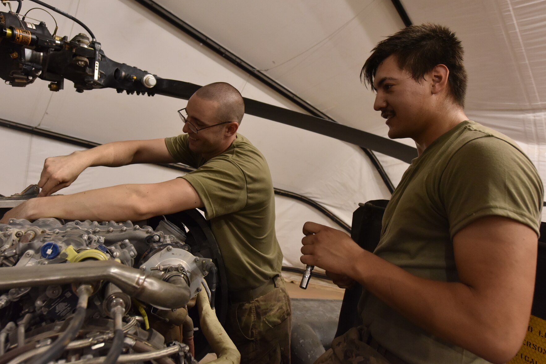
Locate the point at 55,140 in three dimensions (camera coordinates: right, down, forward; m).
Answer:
(-1.69, -0.32, 2.72)

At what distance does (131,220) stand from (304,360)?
99cm

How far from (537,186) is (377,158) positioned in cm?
313

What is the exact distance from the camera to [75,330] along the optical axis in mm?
468

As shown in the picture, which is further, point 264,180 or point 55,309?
point 264,180

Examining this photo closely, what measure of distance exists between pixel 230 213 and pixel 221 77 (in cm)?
189

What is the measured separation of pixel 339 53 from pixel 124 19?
1.55 metres

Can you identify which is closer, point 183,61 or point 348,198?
point 183,61

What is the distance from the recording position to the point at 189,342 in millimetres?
1003

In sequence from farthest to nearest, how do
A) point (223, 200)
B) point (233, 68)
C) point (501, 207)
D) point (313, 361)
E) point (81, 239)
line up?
point (233, 68), point (313, 361), point (223, 200), point (81, 239), point (501, 207)

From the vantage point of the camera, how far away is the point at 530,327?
0.84m

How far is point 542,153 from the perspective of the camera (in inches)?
108

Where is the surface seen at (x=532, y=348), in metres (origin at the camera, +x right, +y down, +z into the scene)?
(0.60, 0.39, 0.84)

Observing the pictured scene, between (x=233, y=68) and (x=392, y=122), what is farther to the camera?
(x=233, y=68)

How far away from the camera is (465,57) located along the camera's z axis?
2419 millimetres

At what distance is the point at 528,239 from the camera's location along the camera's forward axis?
60 centimetres

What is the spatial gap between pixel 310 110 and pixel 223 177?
2234mm

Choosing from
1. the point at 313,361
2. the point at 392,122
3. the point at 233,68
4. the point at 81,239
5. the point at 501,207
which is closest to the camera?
the point at 501,207

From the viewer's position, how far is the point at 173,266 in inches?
31.4

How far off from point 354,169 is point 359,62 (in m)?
1.32

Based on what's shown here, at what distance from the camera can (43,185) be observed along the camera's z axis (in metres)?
1.17

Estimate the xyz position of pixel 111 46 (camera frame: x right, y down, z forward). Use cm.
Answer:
(-114, -96, 247)

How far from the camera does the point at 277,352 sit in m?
1.40
